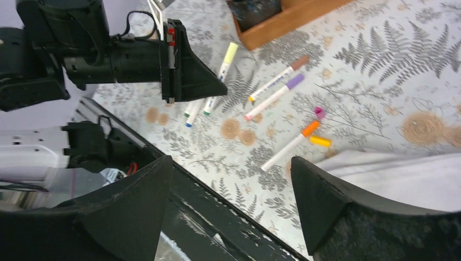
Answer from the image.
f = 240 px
(1) Looking at this photo, what's the depth of the orange cap seen at (312, 126)?
Solution: 36.8 cm
(2) I need the approach-axis distance from the fingertips to the yellow cap seen at (319, 141).
Solution: 13.7 cm
(3) From the fingertips, how far forward (along the gripper axis) is the white cloth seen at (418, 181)?
Solution: 5.0 cm
(4) Could you tell me how far to the left or right the orange cap seen at (312, 126) is from the fingers?
Solution: 12.5 cm right
(5) How far to the side of the end effector does the yellow cap seen at (319, 141) lie?
Solution: 13.2 cm right
(6) gripper has to go left to reach the white cloth?
Solution: No
